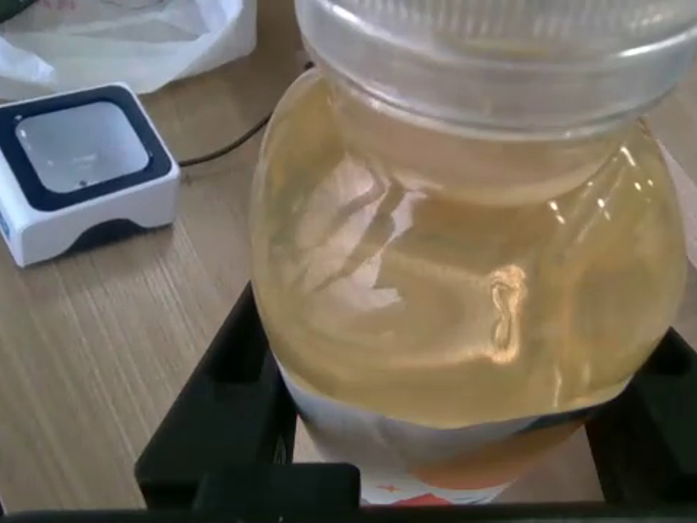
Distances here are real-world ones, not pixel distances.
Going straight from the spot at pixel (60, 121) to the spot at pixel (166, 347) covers 17.2 cm.
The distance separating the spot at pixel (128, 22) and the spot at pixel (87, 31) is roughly 4.1 cm.
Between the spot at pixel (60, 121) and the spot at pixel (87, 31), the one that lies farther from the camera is the spot at pixel (87, 31).
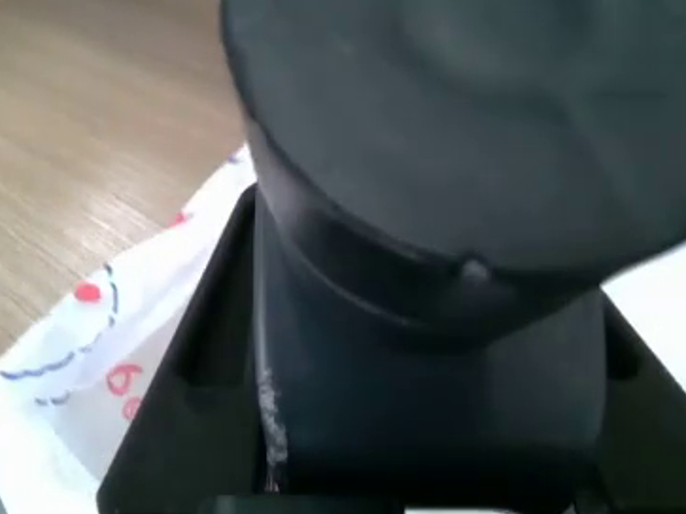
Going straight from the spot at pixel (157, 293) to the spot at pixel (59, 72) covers 30.9 cm.
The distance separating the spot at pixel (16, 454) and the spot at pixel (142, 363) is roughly 6.6 cm.
